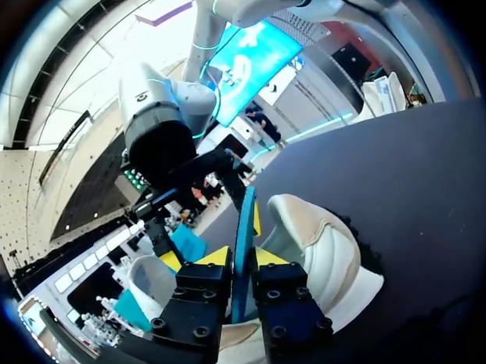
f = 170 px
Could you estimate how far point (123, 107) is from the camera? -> Depth: 17.9 cm.
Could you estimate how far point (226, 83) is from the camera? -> Depth: 129.5 cm.
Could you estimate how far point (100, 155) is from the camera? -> Depth: 427.9 cm.
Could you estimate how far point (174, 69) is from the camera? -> Depth: 428.1 cm.
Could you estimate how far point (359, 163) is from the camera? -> Depth: 25.2 cm.
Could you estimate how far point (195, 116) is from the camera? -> Depth: 30.2 cm.
